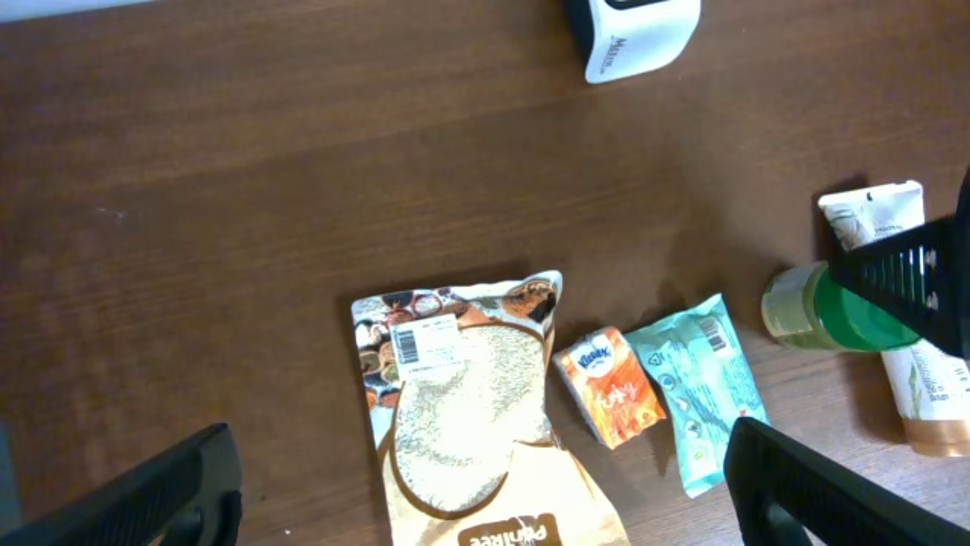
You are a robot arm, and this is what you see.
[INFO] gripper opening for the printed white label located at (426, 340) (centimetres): 4.8
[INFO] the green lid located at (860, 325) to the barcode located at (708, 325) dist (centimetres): 9.0
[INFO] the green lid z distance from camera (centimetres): 31.1
